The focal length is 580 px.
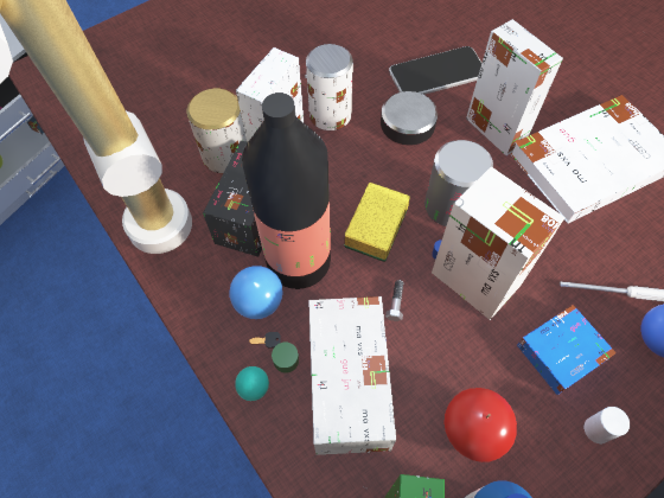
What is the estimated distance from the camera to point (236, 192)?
74.8 centimetres

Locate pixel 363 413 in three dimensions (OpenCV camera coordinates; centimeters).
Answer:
(3.3, 17.5, 63.0)

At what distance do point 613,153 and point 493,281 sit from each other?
32.2 cm

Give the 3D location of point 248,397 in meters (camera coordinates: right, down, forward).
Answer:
(-0.097, 0.172, 0.683)

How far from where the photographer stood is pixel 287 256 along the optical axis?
2.272ft

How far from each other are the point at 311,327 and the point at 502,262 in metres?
0.226

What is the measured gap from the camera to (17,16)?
459 mm

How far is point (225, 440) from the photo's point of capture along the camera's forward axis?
1.595m

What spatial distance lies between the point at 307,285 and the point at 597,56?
2.089 feet

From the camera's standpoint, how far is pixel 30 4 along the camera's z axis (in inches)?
17.80

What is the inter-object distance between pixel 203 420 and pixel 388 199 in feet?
3.520

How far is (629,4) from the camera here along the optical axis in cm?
102.8

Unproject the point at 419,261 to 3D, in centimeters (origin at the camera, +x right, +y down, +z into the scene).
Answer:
(11.8, 1.6, 79.3)

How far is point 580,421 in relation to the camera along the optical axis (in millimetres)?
694

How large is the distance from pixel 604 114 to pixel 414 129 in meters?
0.290

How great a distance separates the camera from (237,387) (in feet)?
2.245

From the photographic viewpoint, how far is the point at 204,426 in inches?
63.50
